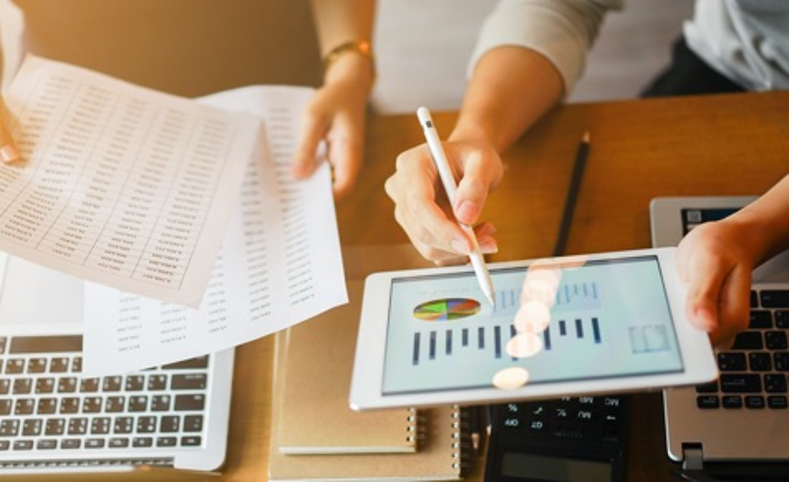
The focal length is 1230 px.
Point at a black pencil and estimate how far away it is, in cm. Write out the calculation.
Pixel: (572, 194)
Opposite edges: (557, 255), (587, 131)
Apparent size = √((587 - 557)² + (255 - 131)²) = 128 px
Actual size ≈ 10.4 cm
Depth = focal length · actual size / apparent size = 1230 · 10.4 / 128 = 99.9 cm
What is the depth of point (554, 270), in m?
0.826
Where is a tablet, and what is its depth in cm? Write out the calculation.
Pixel: (526, 332)
Opposite edges: (357, 345), (701, 332)
Apparent size = √((701 - 357)² + (345 - 332)²) = 344 px
Actual size ≈ 22.3 cm
Depth = focal length · actual size / apparent size = 1230 · 22.3 / 344 = 79.7 cm
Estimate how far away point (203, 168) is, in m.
0.949
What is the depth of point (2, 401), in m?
0.911
